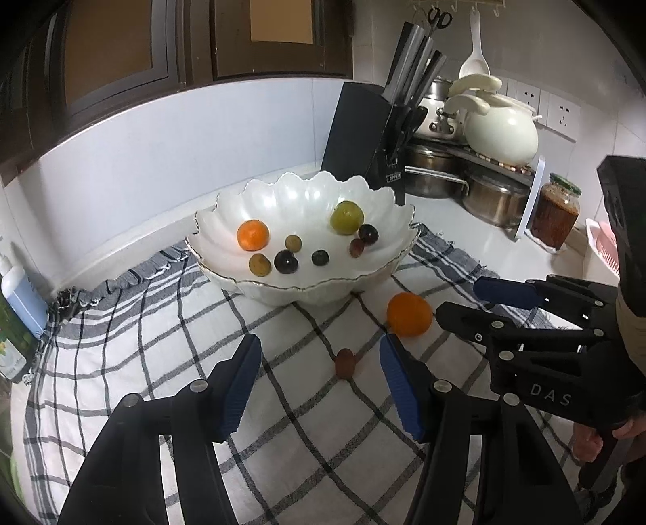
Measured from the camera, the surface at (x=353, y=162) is 39cm away.
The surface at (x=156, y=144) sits 28cm from the camera.
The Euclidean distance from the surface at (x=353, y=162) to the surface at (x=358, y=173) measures 2cm.
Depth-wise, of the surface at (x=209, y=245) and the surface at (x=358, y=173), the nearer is the surface at (x=209, y=245).
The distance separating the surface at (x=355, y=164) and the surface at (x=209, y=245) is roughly 26cm.
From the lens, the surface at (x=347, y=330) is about 24cm away.
